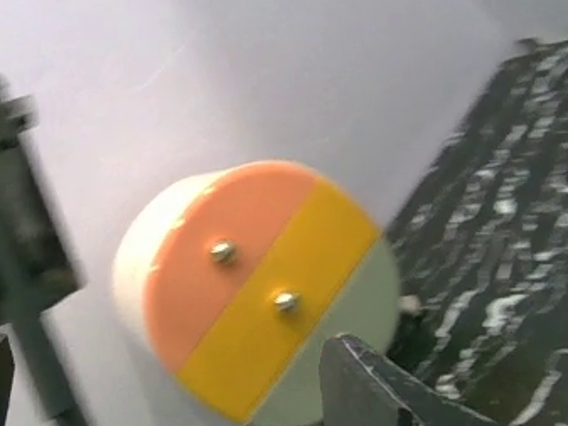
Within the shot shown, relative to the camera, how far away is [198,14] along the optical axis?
0.82 metres

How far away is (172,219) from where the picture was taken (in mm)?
620

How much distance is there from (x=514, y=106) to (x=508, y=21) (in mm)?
148

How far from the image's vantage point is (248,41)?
2.761 feet

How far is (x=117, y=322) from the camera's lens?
0.79 meters

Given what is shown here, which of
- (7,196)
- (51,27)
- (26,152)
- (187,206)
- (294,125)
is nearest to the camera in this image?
(7,196)

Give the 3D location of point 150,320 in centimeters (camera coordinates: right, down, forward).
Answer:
(-11.3, 9.1, 60.5)

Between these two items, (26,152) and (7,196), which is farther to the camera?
(26,152)

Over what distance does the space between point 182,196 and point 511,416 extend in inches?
13.01

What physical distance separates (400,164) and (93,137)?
14.92 inches

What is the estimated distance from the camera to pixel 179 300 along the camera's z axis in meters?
0.61

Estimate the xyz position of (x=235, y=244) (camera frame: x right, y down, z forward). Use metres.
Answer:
(-0.043, 0.028, 0.629)

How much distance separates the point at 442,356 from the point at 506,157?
0.25 meters

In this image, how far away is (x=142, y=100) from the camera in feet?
2.60

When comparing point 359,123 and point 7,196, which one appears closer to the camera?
point 7,196

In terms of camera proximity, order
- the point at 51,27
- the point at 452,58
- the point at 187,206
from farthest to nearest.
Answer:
the point at 452,58, the point at 51,27, the point at 187,206

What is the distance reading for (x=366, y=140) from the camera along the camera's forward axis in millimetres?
909

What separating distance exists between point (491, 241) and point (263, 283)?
0.23 m

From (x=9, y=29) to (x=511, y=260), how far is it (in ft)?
1.77

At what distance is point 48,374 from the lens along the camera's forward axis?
0.705ft

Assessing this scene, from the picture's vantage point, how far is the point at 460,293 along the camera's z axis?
2.314ft

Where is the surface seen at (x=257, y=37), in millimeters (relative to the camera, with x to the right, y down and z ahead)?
(-33, -197, 845)
